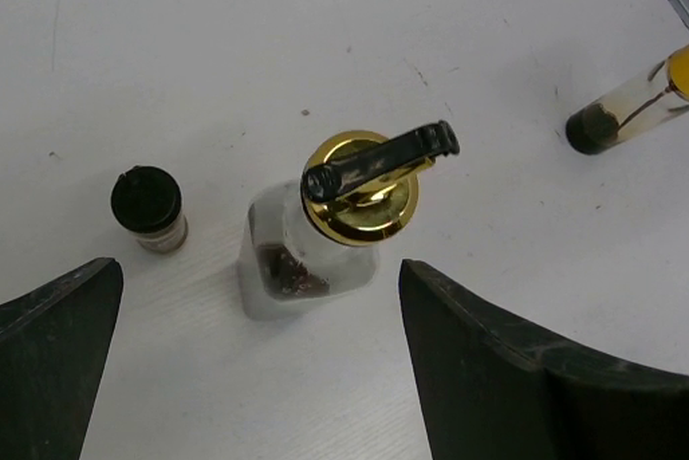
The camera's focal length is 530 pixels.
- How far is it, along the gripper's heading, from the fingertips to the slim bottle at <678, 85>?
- 213 millimetres
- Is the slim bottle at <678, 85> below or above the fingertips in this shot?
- Above
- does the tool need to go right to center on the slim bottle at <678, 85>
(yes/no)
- Yes
